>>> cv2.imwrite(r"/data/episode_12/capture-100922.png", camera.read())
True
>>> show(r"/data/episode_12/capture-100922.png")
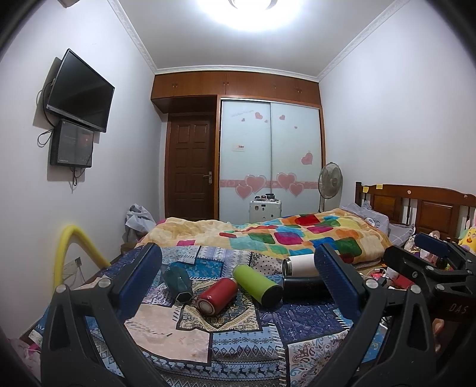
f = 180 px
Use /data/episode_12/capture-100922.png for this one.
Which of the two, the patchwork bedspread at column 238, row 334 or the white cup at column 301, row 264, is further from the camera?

Of the patchwork bedspread at column 238, row 334 and the white cup at column 301, row 264, the camera is farther from the white cup.

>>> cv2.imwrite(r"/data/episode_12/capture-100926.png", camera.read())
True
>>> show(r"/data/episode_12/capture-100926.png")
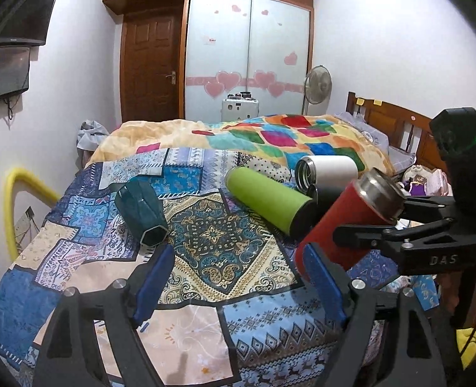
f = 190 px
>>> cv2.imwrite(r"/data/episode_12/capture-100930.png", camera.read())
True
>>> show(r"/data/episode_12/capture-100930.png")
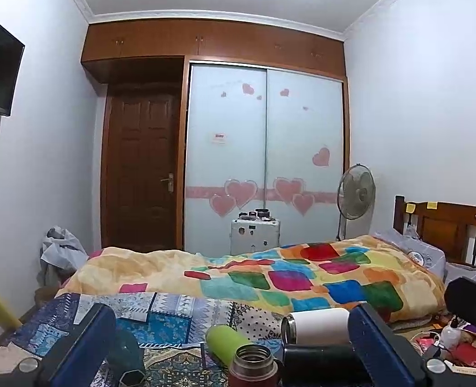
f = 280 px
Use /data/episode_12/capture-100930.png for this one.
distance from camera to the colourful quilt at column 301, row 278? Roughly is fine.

As far as I can tell, the colourful quilt at column 301, row 278 is 104 cm from the camera.

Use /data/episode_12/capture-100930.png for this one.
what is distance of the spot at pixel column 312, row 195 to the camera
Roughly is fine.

The camera sees the spot at pixel column 312, row 195 at a depth of 250 cm.

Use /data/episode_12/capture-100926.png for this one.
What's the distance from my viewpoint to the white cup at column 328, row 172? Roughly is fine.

The white cup at column 328, row 172 is at a depth of 36 cm.

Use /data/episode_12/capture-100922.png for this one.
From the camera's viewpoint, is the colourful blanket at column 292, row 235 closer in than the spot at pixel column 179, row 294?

No

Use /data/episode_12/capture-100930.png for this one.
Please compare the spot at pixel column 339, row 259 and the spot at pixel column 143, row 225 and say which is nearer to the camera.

Between the spot at pixel column 339, row 259 and the spot at pixel column 143, row 225, the one that comes first in depth is the spot at pixel column 339, row 259.

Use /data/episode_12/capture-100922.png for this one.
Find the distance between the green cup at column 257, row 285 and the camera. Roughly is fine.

Measured from the camera, the green cup at column 257, row 285 is 41 cm away.

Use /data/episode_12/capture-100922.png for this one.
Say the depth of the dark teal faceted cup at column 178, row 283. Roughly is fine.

The distance from the camera to the dark teal faceted cup at column 178, row 283 is 40 cm.

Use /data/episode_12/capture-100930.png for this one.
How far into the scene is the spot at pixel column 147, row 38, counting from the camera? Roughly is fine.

In camera coordinates, the spot at pixel column 147, row 38 has a depth of 223 cm.

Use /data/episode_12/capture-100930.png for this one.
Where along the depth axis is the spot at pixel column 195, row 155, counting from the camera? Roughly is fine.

The camera depth at the spot at pixel column 195, row 155 is 238 cm.

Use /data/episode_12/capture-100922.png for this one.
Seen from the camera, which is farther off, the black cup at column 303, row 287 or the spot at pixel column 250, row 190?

Of the black cup at column 303, row 287 and the spot at pixel column 250, row 190, the one with the larger depth is the spot at pixel column 250, row 190.

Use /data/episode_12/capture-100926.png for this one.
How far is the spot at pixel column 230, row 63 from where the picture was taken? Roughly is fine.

Looking through the camera, the spot at pixel column 230, row 63 is about 179 cm away.

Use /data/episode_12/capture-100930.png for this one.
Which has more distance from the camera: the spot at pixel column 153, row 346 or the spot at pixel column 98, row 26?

Of the spot at pixel column 98, row 26 and the spot at pixel column 153, row 346, the more distant from the viewpoint is the spot at pixel column 98, row 26.

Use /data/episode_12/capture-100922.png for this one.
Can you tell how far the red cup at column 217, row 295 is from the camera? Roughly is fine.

Along the camera's viewing axis, the red cup at column 217, row 295 is 37 cm out.

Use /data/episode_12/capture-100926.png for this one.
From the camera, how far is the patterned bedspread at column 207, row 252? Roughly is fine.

The patterned bedspread at column 207, row 252 appears at a camera distance of 26 cm.

